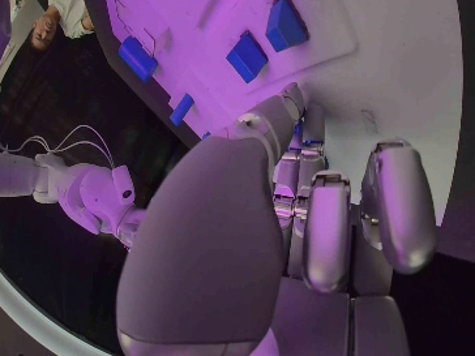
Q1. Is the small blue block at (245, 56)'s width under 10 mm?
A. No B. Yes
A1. A

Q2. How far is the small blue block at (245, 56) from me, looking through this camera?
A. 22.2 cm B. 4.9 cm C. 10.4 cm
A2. C

